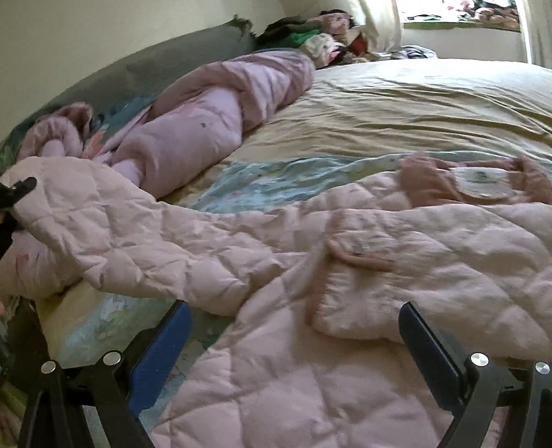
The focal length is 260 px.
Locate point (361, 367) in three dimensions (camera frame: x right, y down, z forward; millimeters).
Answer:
(68, 116, 179)

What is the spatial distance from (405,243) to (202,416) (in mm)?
243

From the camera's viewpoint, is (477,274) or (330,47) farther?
(330,47)

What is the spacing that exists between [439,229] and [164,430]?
325mm

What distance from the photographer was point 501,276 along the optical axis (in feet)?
0.495

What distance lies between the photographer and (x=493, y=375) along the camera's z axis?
0.047 metres

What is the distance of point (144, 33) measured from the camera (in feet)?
3.857

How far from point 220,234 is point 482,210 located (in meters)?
0.328

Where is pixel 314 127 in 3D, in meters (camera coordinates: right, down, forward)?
(0.100, -0.262, 0.665)

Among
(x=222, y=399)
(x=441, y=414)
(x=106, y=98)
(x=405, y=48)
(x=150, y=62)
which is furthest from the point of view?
(x=405, y=48)

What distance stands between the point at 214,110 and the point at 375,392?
73.5 cm

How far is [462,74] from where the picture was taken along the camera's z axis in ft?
2.282

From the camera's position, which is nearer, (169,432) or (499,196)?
(169,432)

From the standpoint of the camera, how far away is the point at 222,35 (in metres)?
1.444

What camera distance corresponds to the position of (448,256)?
189 millimetres

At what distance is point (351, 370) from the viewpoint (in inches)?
7.09

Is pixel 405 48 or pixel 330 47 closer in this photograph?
pixel 330 47

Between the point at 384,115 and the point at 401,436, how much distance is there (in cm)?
66.6

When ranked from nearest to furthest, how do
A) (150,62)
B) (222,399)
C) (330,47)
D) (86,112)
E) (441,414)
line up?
(441,414) < (222,399) < (86,112) < (150,62) < (330,47)

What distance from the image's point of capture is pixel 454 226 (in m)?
0.208

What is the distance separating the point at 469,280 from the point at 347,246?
4.78 inches

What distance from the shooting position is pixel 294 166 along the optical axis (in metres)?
0.529

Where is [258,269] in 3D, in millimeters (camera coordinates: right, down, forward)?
(-20, 51, 289)
